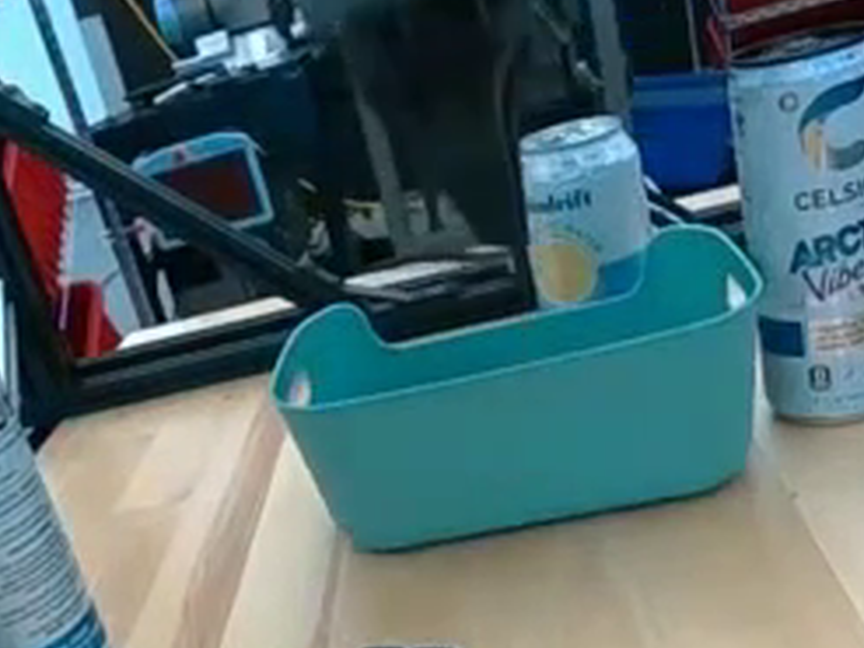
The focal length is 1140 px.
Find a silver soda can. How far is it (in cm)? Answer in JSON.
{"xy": [806, 78], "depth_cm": 43.2}
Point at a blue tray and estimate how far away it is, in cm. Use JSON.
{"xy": [571, 411], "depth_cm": 44.9}
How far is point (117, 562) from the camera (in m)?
0.574
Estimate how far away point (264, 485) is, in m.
0.608
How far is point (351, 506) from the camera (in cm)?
48.8
